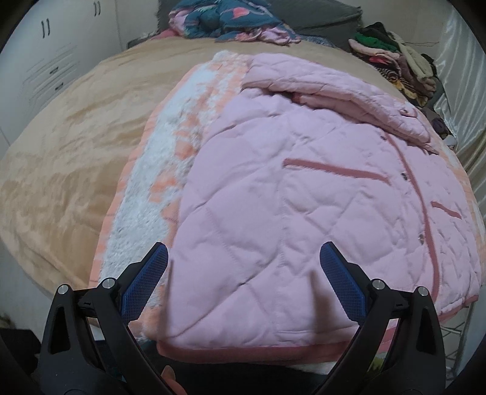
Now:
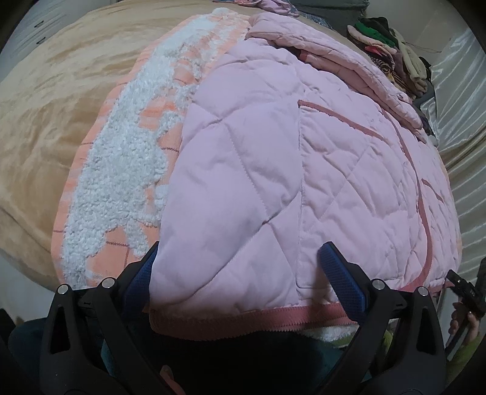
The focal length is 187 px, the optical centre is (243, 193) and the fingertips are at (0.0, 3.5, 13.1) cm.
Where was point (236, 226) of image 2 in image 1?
[211, 289]
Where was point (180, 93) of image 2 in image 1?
[180, 168]
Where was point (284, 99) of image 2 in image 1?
[268, 164]
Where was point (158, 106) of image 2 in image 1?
[163, 181]
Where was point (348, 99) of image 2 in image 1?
[343, 138]
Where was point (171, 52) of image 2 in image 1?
[173, 119]
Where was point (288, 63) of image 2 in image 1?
[280, 112]
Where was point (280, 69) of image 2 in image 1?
[268, 126]
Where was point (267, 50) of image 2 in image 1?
[257, 105]
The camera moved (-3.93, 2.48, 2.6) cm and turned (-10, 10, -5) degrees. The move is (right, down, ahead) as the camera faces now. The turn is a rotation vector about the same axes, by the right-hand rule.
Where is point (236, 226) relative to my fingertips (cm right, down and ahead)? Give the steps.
Match in image 1: (211, 289)
Lens distortion: too large to triangulate
Depth ≈ 9.0 cm
Right of the camera = (x − centre x) × depth / focal length = (236 − 243) × 9.0 / 187 = -0.3 cm
Down from the camera = (y − centre y) × depth / focal length = (226 − 193) × 9.0 / 187 = 1.6 cm
Offset = (right, down, depth) − fingertips = (-0.3, 1.6, 9.0) − (0.0, 3.5, 13.1) = (-0.3, -1.9, -4.1) cm
Would closing now pinch that exact spot? no
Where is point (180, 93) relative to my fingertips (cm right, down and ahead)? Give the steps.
Match in image 1: (180, 168)
Lens distortion: too large to triangulate
Depth ≈ 13.8 cm
Right of the camera ≈ -5.4 cm
Down from the camera ≈ -8.6 cm
Offset = (right, down, depth) − fingertips = (-5.4, -8.6, 13.8) − (0.0, 3.5, 13.1) = (-5.4, -12.1, 0.7) cm
Would closing now pinch that exact spot? no
